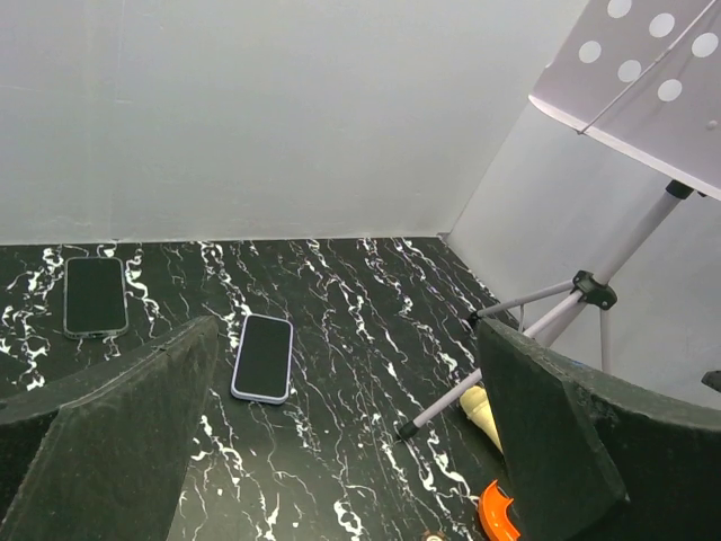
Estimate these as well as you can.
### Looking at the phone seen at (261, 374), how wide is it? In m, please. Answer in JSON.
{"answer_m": 0.075}

